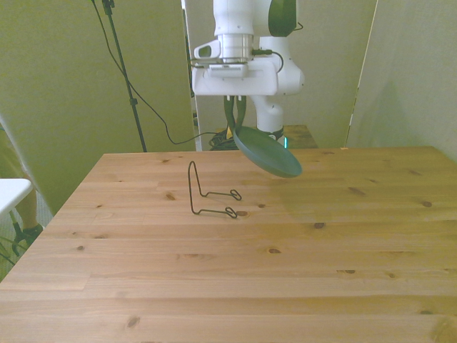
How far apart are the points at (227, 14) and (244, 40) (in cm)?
5.9
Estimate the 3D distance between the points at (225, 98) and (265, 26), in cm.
18.6
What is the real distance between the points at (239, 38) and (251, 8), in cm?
6.5
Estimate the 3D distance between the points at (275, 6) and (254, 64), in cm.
13.4
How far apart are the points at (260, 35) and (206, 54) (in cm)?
15.1
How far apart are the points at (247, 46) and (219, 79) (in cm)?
9.4
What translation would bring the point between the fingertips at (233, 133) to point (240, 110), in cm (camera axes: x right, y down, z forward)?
1.5, -5.1, -2.5
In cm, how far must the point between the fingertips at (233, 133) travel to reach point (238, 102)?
7.8
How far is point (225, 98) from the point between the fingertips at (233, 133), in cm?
8.6
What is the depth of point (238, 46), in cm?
58.9
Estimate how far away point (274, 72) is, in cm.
60.8
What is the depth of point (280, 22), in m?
0.622
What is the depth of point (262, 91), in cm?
62.6
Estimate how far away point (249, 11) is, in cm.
58.0
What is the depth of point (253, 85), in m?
0.626
